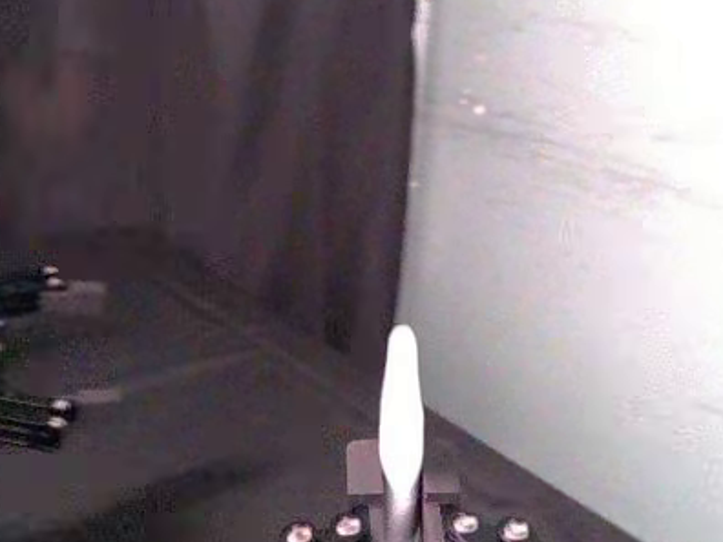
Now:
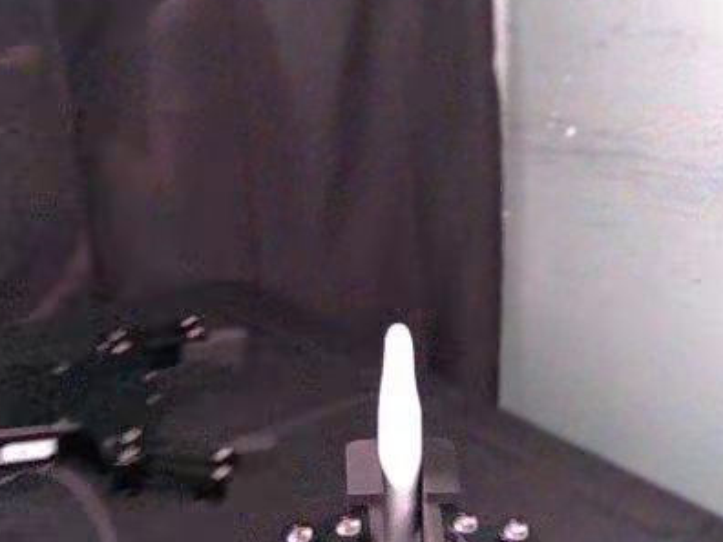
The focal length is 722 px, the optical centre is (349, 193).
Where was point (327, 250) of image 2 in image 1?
[232, 205]
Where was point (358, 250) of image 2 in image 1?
[263, 208]
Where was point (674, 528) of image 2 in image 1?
[507, 497]
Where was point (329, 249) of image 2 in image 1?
[234, 204]
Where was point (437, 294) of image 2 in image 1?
[338, 257]
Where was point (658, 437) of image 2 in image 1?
[531, 409]
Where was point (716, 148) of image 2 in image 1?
[611, 140]
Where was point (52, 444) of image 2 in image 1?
out of view
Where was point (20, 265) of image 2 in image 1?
out of view
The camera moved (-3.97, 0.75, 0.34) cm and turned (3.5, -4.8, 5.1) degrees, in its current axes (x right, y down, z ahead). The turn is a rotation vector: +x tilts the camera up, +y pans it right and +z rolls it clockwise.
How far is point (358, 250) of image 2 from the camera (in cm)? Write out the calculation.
Match in image 1: (263, 208)
Lens distortion: small
Corrected for the turn = (263, 208) rotated by (-3.5, 4.8, -5.1) degrees = (327, 257)
Shift in x = 327 − 358 = -31 px
Pixels from centre = 327 − 349 = -22 px
Depth = (focal length × move right − pixels from centre × move ahead) / shift = (722 × (-3.97) − (-22) × 0.34) / (-31) = (-2866.34 − (-7.48)) / (-31) = -2858.86 / (-31) = 92.2 cm
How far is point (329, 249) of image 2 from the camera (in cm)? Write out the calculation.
Match in image 1: (234, 204)
Lens distortion: small
Corrected for the turn = (234, 204) rotated by (-3.5, 4.8, -5.1) degrees = (298, 255)
Shift in x = 298 − 329 = -31 px
Pixels from centre = 298 − 349 = -51 px
Depth = (focal length × move right − pixels from centre × move ahead) / shift = (722 × (-3.97) − (-51) × 0.34) / (-31) = (-2866.34 − (-17.34)) / (-31) = -2849 / (-31) = 91.9 cm
